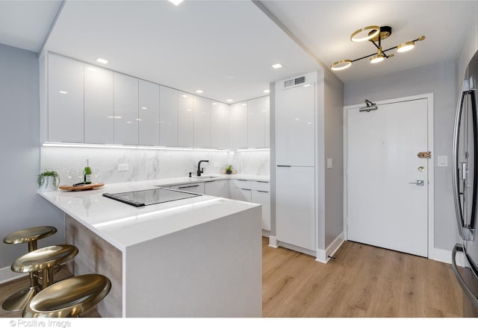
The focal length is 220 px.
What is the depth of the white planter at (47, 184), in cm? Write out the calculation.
Endpoints: (38, 187), (57, 187)
Physical size ≈ 19.8 cm
Size in the image = 57 - 38 = 19 px
Depth = focal length × physical size / size in the image = 220 × 19.8 / 19 = 229.3 cm
